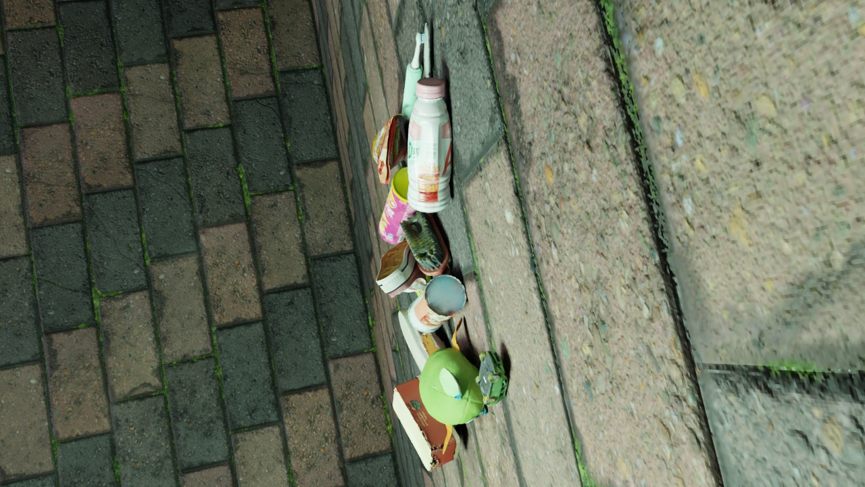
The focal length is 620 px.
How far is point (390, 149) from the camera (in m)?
1.15
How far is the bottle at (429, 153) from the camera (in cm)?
92.4
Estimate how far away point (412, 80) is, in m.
1.03
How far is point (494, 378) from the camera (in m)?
0.83
